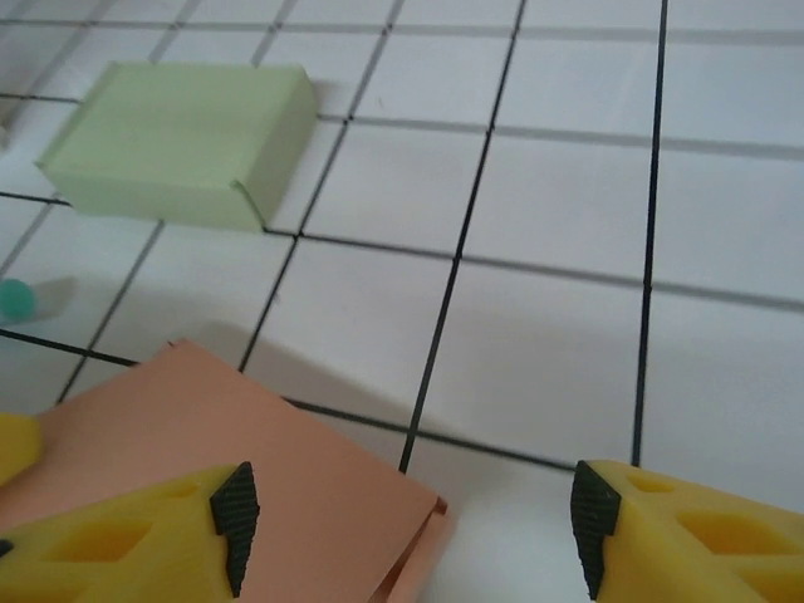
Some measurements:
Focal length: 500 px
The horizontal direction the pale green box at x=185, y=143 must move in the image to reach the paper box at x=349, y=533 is right.
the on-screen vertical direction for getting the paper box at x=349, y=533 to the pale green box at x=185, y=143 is up
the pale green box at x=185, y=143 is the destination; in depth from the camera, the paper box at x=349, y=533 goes farther
